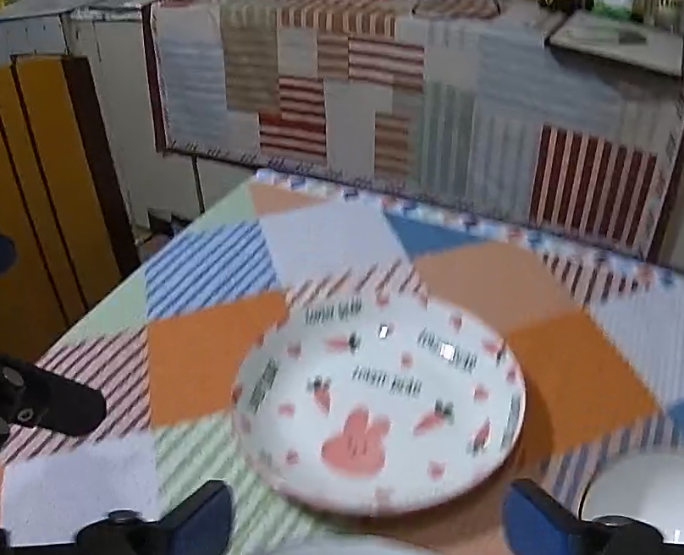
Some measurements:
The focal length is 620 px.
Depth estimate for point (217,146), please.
1.72 metres

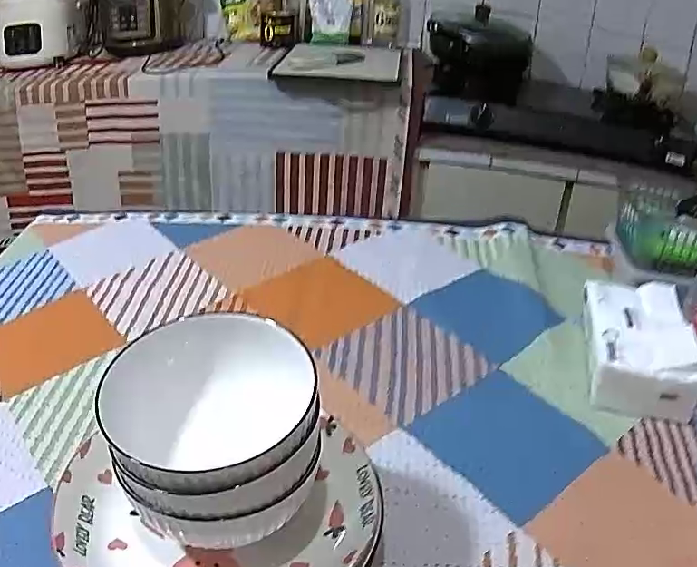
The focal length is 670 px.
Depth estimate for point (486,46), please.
1.54 metres

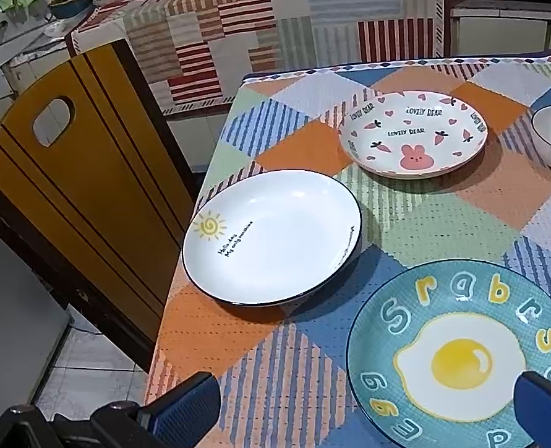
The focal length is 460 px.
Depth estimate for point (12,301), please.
1.37 metres

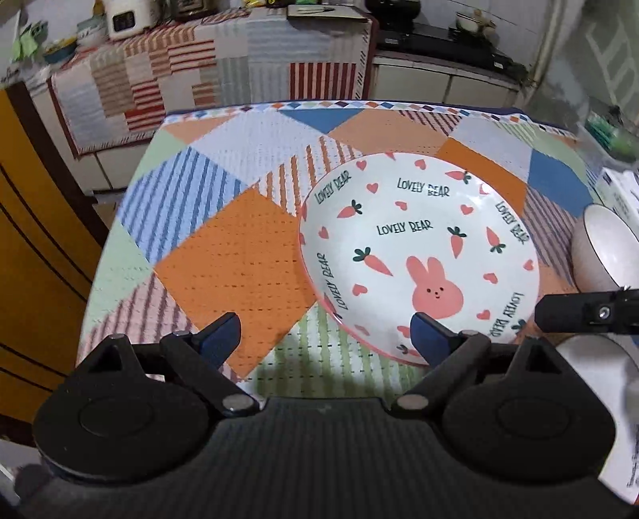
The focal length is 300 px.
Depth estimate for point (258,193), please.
0.28 metres

